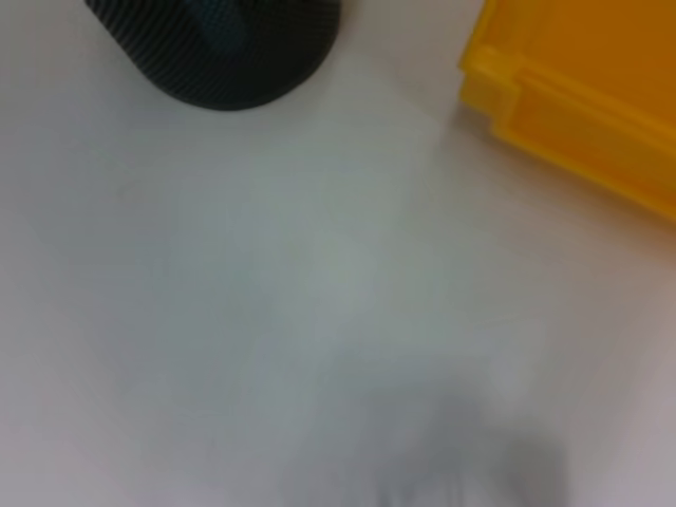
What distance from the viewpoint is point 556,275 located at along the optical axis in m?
0.213

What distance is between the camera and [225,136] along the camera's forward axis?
0.730ft

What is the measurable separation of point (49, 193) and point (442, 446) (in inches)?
6.17

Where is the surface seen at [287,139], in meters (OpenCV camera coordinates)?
(-0.020, -0.040, 0.222)

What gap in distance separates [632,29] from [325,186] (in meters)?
0.117

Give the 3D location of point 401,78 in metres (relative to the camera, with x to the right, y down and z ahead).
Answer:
(0.020, -0.062, 0.224)

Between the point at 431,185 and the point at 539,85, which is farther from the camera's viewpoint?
the point at 431,185

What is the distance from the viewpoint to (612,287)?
0.698 ft

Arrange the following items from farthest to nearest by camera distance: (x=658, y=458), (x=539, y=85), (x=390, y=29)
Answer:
(x=390, y=29) > (x=658, y=458) > (x=539, y=85)

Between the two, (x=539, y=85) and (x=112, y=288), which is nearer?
(x=539, y=85)

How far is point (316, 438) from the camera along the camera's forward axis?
20.8 centimetres

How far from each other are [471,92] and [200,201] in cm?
9.7

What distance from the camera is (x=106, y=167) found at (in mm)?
222

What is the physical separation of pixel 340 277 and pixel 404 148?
0.050m

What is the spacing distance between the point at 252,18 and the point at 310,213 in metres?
0.068

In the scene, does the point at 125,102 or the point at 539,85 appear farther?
the point at 125,102

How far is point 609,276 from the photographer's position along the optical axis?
0.213m

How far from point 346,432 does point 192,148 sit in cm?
10.9

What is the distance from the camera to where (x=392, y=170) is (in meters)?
0.220

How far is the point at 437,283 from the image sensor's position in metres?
0.214

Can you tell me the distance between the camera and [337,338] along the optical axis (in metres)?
0.212

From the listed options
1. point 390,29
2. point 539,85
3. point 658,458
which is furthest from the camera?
point 390,29

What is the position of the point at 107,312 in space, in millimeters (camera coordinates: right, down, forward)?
(-79, 19, 215)
